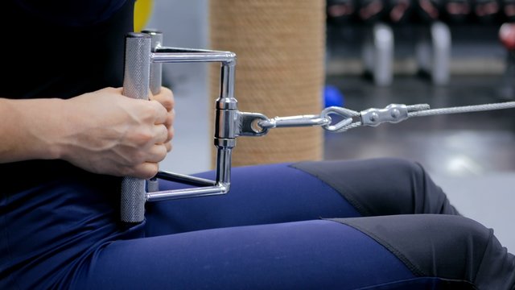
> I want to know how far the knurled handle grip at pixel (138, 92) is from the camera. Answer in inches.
39.6 inches
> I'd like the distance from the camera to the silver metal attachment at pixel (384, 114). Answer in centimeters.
109.8 centimeters
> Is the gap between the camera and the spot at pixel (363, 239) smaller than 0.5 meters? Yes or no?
no
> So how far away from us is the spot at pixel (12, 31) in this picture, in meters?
0.976 meters
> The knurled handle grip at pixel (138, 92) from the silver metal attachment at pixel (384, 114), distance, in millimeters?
268 millimeters
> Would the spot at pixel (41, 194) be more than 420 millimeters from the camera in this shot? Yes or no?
yes
